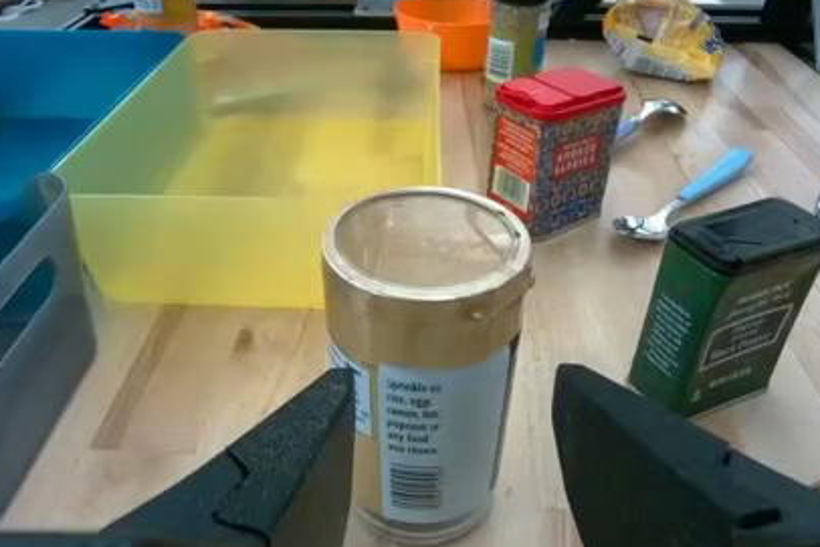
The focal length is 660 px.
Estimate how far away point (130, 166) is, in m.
0.383
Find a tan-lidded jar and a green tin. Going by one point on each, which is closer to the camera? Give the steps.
Tan-lidded jar: at (427, 275), depth ≈ 17.2 cm
Green tin: at (742, 261), depth ≈ 22.5 cm
Comparison: 17.2 < 22.5
Closer: tan-lidded jar
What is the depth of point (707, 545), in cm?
6.2
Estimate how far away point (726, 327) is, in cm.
24.6
